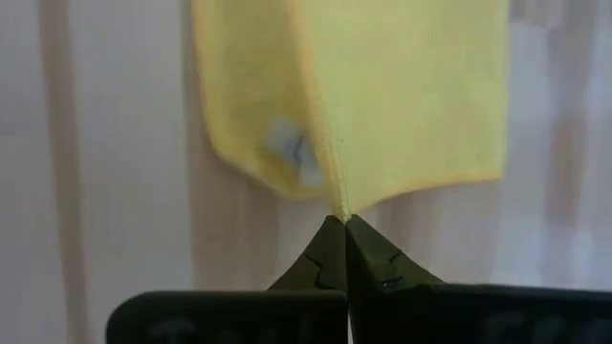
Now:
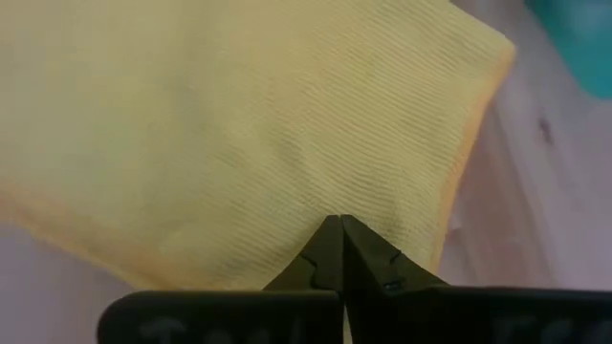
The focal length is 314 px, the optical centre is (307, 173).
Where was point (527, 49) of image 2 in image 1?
out of view
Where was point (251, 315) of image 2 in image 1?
on the gripper
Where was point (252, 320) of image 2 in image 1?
on the gripper
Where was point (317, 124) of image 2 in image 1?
out of view
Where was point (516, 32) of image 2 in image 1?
out of view
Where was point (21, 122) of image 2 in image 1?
out of view
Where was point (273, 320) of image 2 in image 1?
on the gripper
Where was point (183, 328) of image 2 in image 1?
on the gripper
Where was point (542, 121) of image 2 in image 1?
out of view
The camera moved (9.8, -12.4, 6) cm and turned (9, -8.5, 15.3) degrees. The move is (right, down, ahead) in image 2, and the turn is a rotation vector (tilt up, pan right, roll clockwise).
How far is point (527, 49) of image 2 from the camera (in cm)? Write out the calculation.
Match in image 1: out of view, so can't triangulate
Depth by eye ≈ 14.5 cm
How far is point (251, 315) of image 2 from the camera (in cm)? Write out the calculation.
Match in image 1: it moves with the camera, so can't triangulate
Depth by eye ≈ 3.6 cm
